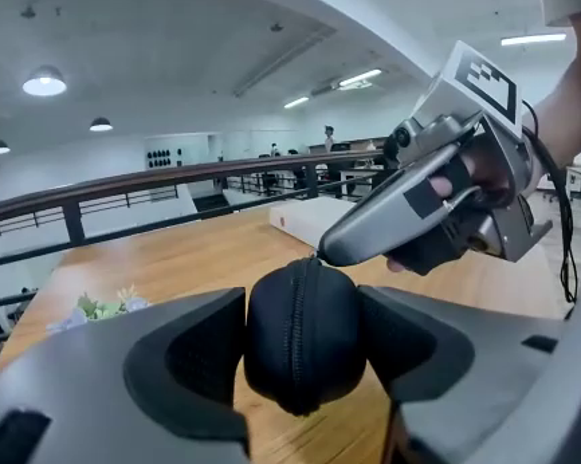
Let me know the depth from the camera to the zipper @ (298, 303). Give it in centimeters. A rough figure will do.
10 centimeters
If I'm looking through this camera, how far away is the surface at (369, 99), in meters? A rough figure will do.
4.41 meters
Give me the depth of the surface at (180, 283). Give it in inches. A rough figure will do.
16 inches
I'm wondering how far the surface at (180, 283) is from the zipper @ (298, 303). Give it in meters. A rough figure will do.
0.38 meters
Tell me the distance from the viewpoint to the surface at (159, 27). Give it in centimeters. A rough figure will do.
174 centimeters
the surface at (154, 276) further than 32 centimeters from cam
Yep
